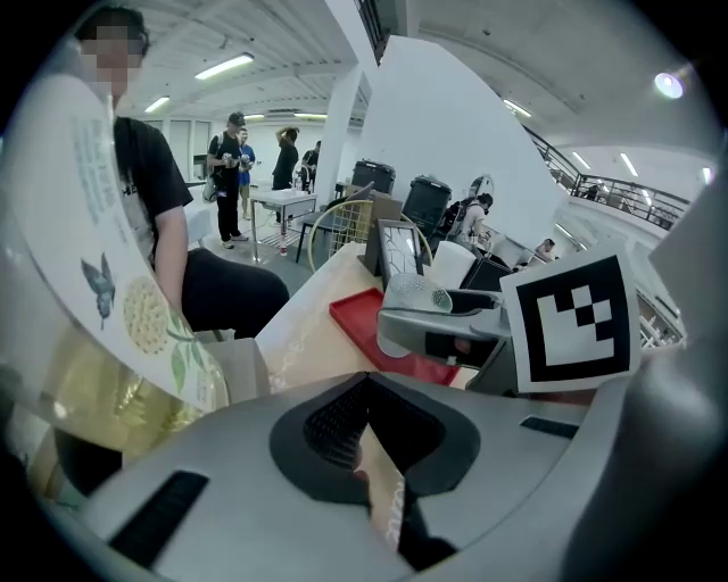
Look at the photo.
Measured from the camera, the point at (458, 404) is 0.2 ft away.
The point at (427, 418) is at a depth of 0.2 ft.
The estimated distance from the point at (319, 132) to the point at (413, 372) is 15.8 ft.
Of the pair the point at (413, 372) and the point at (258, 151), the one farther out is the point at (258, 151).
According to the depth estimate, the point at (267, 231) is 7.1 ft from the camera.
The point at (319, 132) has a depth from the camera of 10.0 ft.
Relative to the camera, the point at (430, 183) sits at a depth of 6.4 ft.
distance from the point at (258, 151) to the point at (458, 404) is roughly 17.9 ft
